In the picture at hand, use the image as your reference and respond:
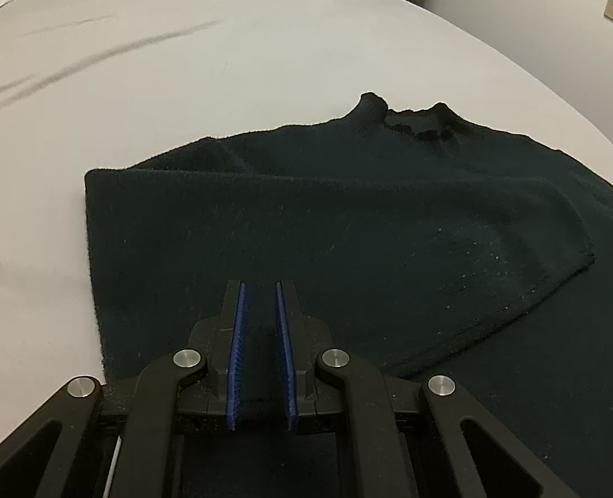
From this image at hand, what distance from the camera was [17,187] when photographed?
0.157 meters

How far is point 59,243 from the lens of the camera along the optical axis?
145 mm

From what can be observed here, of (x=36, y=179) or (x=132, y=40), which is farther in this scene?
(x=132, y=40)

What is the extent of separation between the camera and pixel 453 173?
25.2 cm

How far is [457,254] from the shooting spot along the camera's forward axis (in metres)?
0.190

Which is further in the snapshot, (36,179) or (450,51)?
(450,51)

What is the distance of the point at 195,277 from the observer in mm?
157

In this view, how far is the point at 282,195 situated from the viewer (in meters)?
0.184

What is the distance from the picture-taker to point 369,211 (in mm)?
194

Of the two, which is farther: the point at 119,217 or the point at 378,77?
the point at 378,77

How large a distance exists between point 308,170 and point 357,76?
0.204 metres

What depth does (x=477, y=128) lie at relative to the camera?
0.306m

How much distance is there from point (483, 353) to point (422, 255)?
64mm

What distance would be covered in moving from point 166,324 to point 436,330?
0.124 metres

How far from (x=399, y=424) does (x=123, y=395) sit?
0.214 feet

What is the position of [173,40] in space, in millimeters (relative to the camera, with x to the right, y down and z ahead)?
(-158, -253, 345)

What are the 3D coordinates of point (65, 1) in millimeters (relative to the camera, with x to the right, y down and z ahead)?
(-523, -541, 481)

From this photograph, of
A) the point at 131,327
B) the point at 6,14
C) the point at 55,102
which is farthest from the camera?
the point at 6,14

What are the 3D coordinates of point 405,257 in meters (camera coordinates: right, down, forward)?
(0.054, 0.005, 0.183)

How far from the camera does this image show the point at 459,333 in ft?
0.515

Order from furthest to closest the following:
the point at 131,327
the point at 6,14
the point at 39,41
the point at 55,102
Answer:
1. the point at 6,14
2. the point at 39,41
3. the point at 55,102
4. the point at 131,327

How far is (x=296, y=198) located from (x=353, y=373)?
0.121 meters

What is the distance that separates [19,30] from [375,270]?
0.656 meters
